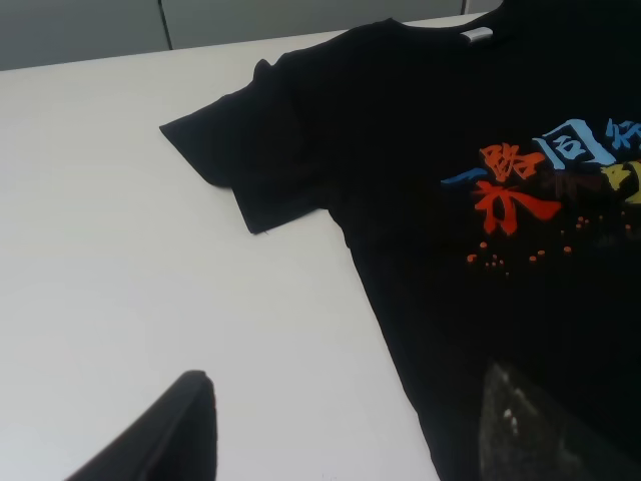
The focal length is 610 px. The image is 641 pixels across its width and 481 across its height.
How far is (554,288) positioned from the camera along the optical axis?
453 mm

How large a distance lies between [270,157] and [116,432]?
0.259m

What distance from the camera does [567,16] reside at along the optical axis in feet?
2.195

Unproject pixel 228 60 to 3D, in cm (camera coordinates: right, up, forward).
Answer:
(-10.0, 18.9, 62.9)

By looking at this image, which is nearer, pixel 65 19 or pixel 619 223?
pixel 619 223

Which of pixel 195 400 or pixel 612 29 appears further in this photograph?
pixel 612 29

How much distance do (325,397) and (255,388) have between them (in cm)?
4.6

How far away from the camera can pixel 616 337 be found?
429mm

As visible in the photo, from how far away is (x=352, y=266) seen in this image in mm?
467

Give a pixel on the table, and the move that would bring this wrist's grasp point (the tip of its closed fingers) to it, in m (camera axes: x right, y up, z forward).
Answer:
[121,252], offset (-0.162, 0.024, 0.349)

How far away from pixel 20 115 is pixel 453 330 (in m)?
0.441

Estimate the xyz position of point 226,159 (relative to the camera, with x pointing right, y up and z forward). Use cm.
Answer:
(-8.7, 7.4, 53.4)

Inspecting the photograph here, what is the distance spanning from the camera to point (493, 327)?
1.417ft

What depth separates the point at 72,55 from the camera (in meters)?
0.751

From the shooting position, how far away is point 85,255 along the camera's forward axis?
47.0 cm

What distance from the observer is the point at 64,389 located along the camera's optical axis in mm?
402

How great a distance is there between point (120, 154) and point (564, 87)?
42.2 cm

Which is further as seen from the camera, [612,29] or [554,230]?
[612,29]
